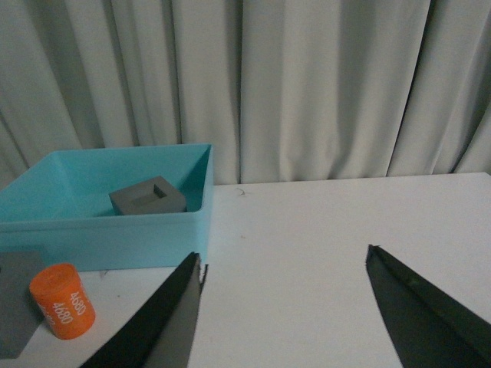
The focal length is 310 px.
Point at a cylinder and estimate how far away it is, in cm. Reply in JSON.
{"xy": [64, 301], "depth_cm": 33.1}
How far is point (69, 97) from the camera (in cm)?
55.5
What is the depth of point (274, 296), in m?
0.41
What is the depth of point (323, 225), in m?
0.53
